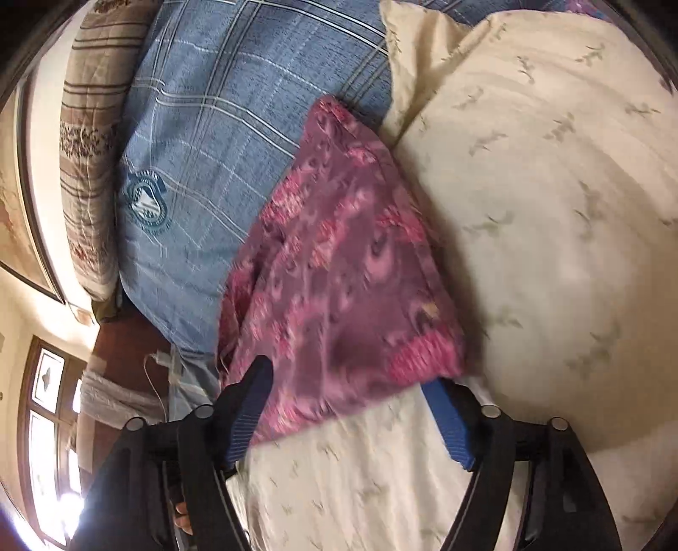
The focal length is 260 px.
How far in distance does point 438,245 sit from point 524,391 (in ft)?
0.286

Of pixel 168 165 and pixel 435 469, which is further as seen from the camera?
pixel 168 165

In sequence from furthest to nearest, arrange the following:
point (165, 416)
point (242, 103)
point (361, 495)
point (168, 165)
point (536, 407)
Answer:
point (165, 416), point (168, 165), point (242, 103), point (361, 495), point (536, 407)

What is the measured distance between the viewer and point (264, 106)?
232 mm

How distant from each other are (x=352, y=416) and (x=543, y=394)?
0.341 feet

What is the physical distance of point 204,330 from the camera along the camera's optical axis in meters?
0.565

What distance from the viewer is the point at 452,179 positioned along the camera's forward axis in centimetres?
13.5

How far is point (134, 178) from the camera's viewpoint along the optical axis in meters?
0.315

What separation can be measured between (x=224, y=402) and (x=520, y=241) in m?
0.133

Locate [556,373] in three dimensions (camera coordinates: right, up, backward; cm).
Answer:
(7.5, -3.0, -6.5)

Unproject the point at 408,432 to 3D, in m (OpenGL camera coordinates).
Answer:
(0.031, -0.068, -0.106)

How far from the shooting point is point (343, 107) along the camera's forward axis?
21.2cm

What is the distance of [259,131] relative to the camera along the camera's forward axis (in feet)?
0.832

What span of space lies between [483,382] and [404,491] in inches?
2.53

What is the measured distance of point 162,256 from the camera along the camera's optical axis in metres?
0.441

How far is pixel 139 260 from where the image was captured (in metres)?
0.470

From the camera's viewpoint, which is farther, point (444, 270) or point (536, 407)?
point (444, 270)
